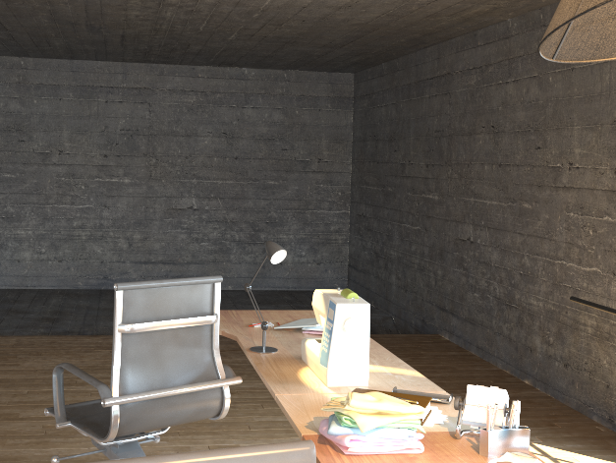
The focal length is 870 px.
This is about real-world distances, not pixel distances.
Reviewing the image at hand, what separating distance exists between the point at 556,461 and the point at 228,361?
2569mm

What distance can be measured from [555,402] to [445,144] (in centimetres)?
264

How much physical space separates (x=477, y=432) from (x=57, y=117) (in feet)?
26.7

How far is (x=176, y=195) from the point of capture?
995 cm

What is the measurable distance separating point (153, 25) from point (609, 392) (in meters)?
4.33

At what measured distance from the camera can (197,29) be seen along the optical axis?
711 centimetres

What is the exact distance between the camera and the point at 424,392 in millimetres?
2703

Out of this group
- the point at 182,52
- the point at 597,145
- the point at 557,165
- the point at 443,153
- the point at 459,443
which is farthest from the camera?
the point at 182,52

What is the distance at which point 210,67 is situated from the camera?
990 centimetres

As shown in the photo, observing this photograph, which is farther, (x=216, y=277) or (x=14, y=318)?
(x=14, y=318)

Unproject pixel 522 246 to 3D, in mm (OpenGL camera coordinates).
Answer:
(1468, -96, -6058)

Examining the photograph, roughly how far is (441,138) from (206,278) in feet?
15.5

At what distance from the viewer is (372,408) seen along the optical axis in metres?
2.16

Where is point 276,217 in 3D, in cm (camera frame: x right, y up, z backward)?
(-37, 17, -1023)

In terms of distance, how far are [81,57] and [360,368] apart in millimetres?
7441

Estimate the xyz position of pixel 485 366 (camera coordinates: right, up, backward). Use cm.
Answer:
(129, -97, -645)

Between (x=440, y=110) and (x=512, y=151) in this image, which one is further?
(x=440, y=110)

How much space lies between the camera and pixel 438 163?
24.9 feet

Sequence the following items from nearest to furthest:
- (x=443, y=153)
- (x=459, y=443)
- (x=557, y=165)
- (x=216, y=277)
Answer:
(x=459, y=443), (x=216, y=277), (x=557, y=165), (x=443, y=153)

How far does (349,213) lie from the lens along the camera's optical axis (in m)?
10.4

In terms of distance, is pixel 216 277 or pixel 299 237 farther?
pixel 299 237

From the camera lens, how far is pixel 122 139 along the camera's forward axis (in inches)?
384

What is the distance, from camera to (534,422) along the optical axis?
16.7 feet
